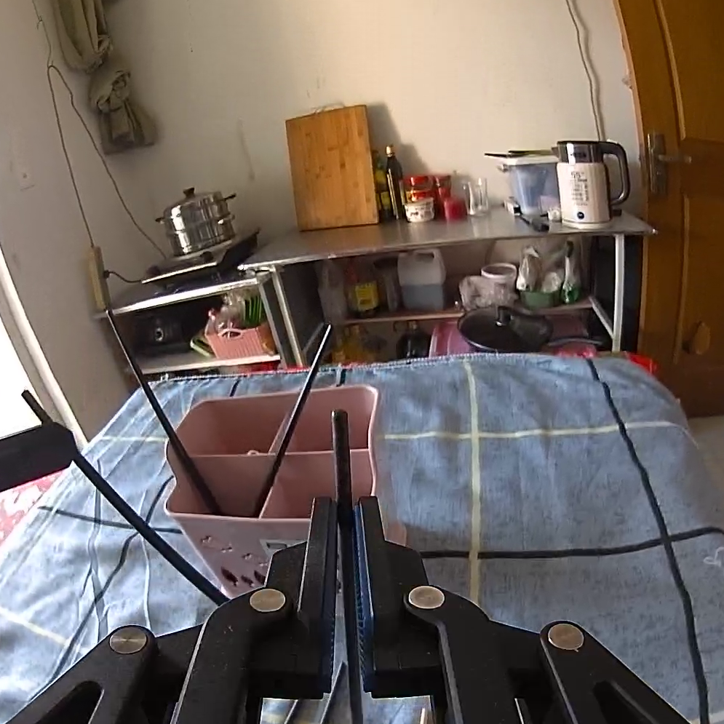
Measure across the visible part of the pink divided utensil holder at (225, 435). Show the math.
True span ≈ 16.2 cm
Edge pixels: (182, 529), (364, 385)
Apparent span = √((364 - 182)² + (529 - 385)²) = 232 px
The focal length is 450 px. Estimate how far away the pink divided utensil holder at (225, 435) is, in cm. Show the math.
Distance from the camera = focal length × true span / apparent span = 450 × 16.2 / 232 = 31.4 cm
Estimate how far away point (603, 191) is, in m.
0.925
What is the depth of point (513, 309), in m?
1.308
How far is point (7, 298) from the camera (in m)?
1.165
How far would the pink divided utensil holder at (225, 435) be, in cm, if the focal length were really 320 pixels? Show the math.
Distance from the camera = focal length × true span / apparent span = 320 × 16.2 / 232 = 22.3 cm
